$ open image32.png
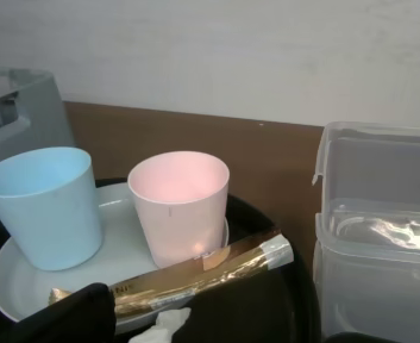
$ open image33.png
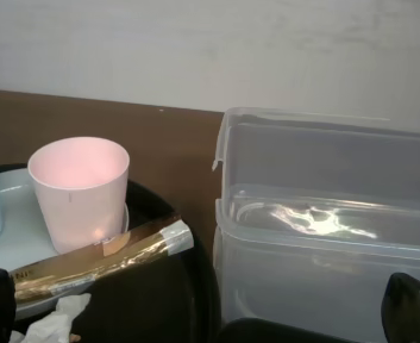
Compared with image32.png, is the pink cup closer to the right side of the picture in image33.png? no
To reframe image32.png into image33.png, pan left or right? right
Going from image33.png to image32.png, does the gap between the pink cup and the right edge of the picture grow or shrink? shrink
